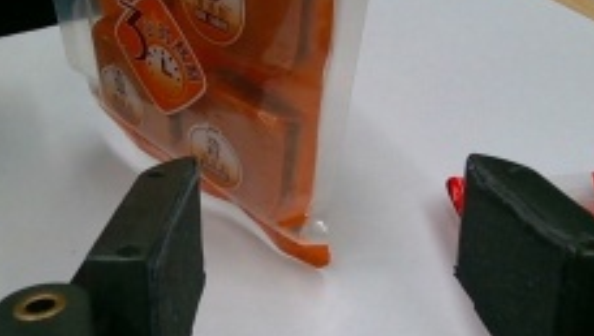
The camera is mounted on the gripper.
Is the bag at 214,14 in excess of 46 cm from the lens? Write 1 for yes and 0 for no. 0
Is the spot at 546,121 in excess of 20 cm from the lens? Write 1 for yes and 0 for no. 1
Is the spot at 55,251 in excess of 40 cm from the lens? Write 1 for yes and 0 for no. 0
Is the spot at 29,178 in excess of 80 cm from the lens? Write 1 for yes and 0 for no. 0
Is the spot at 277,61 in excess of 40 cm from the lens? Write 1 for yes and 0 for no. 0
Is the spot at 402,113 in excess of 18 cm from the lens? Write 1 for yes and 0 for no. 1
